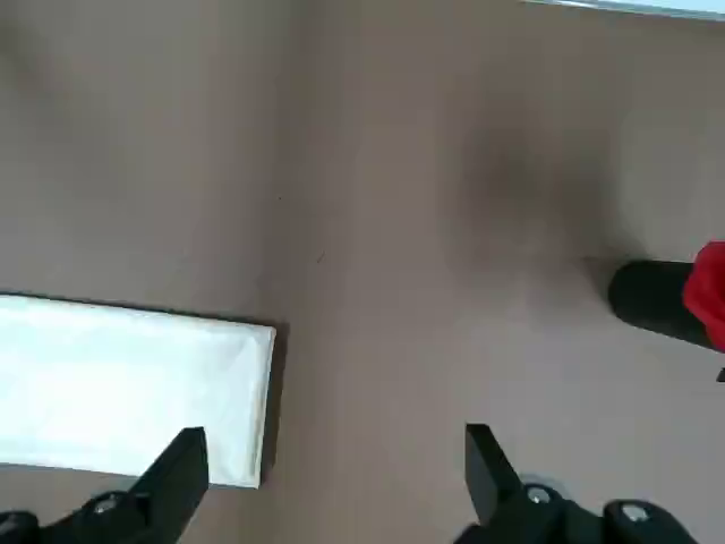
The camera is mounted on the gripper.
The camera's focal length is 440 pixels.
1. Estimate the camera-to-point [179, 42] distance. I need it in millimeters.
599mm
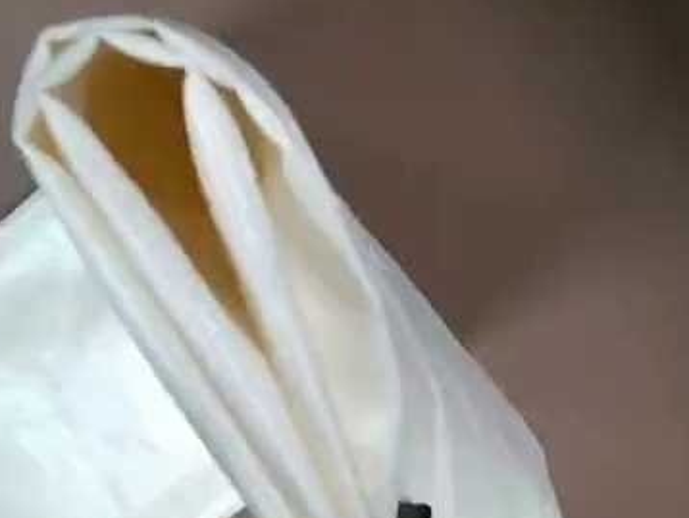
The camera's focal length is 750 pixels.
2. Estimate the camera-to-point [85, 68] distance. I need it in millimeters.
155mm
